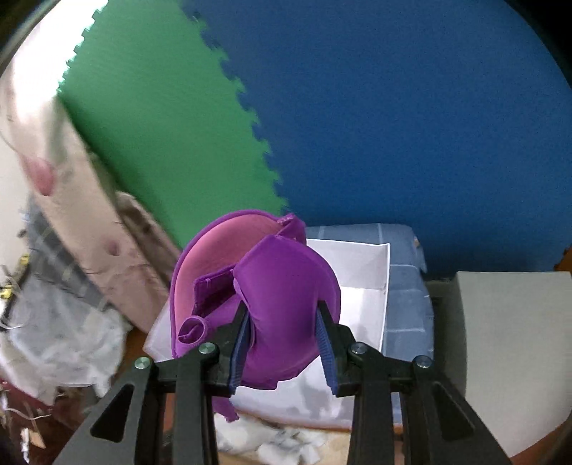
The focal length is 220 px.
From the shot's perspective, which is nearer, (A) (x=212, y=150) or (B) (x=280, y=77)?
(B) (x=280, y=77)

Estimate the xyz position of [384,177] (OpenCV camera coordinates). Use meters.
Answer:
(0.206, -0.139, 0.391)

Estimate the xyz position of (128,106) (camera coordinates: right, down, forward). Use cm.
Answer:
(-39.9, -36.5, 37.6)

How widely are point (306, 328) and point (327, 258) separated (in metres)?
0.215

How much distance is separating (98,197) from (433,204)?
3.050ft

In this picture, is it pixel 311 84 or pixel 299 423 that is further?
pixel 311 84

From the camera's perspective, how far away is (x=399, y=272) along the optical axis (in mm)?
349

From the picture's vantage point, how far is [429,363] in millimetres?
60

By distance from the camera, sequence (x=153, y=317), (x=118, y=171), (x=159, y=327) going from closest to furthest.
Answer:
(x=159, y=327) < (x=118, y=171) < (x=153, y=317)

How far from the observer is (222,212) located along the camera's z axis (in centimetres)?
61.4

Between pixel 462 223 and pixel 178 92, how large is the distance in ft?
2.314

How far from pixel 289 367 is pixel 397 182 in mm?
410

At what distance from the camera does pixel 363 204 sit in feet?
1.504

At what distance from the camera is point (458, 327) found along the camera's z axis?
29.3cm

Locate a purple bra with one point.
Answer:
(282, 286)

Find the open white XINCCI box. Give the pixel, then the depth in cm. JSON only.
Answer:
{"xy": [361, 282], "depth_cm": 33.5}

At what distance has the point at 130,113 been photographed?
0.396 m

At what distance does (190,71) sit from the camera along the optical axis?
0.295 metres

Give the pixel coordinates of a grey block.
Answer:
(500, 343)

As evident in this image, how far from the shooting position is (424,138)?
0.294m
